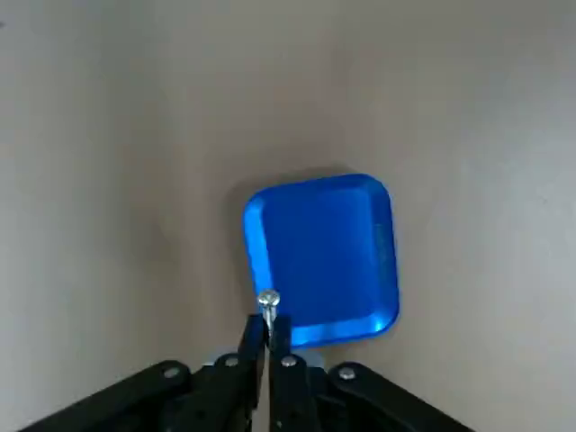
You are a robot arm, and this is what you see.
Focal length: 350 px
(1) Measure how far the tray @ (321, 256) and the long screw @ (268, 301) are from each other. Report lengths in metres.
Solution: 0.053
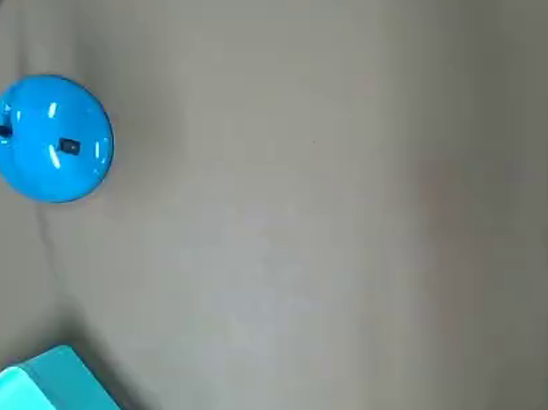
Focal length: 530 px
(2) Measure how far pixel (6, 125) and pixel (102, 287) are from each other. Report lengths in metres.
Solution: 0.208
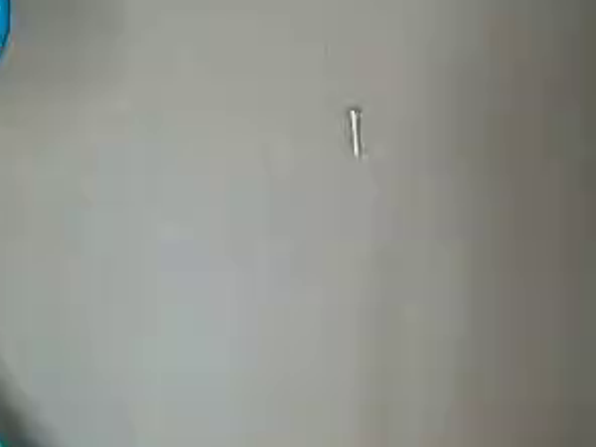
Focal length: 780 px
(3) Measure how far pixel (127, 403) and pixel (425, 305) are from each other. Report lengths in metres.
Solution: 0.251
